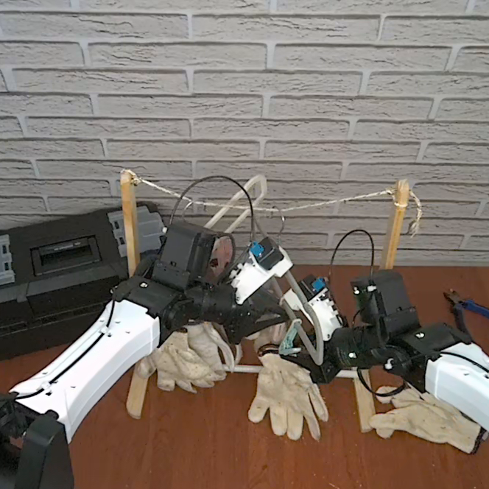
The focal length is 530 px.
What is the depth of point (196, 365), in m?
0.911
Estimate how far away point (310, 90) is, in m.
0.955
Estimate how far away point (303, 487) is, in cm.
90.1
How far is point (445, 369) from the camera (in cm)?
58.6
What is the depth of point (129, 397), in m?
0.993
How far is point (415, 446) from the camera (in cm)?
95.6
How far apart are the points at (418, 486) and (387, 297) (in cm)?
41.4
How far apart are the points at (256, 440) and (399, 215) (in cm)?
46.9
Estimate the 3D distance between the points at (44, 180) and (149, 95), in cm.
30.5
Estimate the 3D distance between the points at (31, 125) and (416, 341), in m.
0.804
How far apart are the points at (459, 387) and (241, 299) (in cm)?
29.5
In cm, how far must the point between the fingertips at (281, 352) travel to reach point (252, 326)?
10.7
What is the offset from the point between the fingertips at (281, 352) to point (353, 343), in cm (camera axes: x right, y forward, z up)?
8.6, -11.2, 2.0
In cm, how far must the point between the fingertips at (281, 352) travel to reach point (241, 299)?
15.2
